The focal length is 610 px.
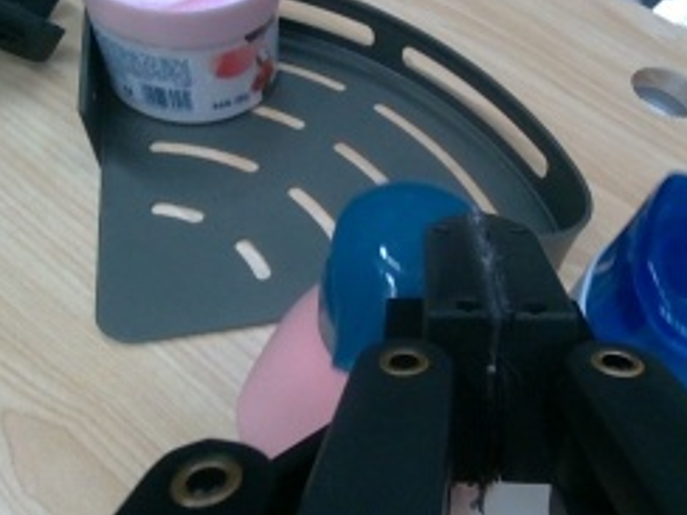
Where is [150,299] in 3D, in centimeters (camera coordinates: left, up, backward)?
(8.2, -1.8, -27.6)

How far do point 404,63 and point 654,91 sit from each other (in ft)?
0.591

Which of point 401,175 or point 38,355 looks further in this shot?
point 401,175

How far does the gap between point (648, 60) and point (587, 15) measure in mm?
59

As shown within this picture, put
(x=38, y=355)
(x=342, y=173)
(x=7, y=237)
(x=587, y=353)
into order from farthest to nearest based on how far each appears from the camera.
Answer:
(x=342, y=173) > (x=7, y=237) > (x=38, y=355) > (x=587, y=353)

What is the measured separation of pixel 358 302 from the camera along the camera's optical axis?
11.6cm

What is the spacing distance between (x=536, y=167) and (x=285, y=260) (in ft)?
0.496

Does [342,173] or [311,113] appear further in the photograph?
[311,113]

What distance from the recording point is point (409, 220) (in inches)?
4.73

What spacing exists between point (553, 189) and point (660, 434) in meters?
0.263

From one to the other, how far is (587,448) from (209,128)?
300mm

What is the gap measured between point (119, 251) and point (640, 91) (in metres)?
0.338

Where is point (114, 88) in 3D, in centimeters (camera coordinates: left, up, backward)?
(12.0, 9.0, -33.6)

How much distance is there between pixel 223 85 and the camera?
1.037 feet

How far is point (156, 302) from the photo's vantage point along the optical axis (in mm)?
276

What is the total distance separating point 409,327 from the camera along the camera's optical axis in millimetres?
95

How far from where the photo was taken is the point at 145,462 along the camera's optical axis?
0.239 meters

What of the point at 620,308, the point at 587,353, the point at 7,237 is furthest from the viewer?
the point at 7,237

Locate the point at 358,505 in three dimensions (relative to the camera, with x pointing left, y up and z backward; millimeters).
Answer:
(-2, -22, -54)

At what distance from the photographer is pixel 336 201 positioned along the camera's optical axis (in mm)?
314

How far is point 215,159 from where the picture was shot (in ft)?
1.060

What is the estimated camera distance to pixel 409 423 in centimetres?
6.4

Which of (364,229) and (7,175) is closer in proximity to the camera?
(364,229)
